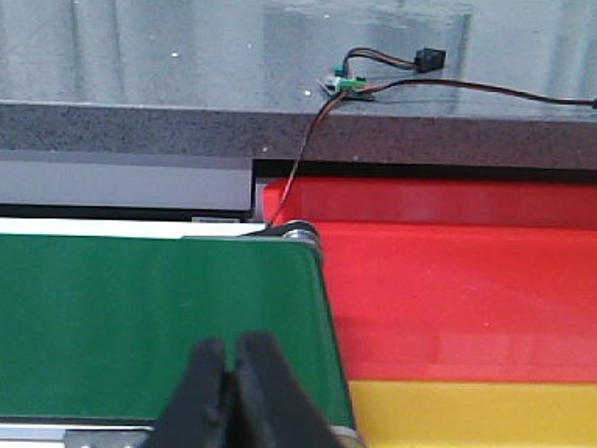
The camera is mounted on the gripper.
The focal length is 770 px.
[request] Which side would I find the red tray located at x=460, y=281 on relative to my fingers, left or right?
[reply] right
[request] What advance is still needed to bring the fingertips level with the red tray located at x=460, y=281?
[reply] 36.9 centimeters
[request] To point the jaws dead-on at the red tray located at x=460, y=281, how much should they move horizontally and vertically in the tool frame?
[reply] right: 15.3 centimeters, then down: 17.3 centimeters
